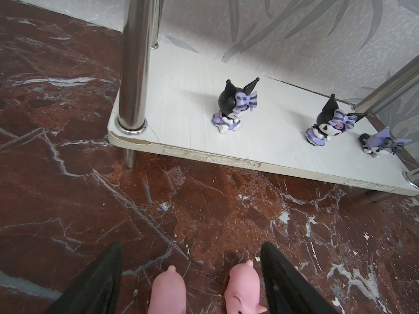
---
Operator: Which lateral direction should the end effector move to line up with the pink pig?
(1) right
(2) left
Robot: (2) left
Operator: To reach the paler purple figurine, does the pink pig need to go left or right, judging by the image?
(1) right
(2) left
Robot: (1) right
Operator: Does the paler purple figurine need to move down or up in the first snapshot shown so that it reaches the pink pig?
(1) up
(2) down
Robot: (2) down
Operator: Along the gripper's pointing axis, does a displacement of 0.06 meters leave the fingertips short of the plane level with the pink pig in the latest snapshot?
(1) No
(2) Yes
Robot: (1) No
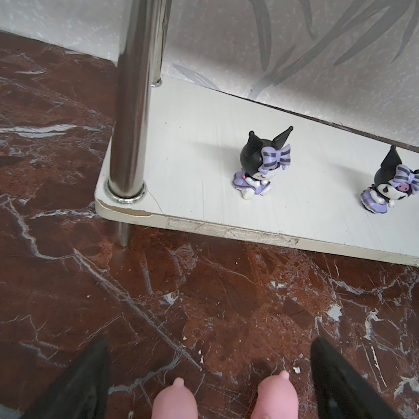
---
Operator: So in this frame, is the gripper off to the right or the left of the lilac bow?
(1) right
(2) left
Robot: (2) left
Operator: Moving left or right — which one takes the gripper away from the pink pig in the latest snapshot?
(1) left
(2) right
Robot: (1) left
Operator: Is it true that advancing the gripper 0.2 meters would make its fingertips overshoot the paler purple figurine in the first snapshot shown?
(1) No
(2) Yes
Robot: (2) Yes
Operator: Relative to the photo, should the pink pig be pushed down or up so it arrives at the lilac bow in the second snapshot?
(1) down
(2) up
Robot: (2) up
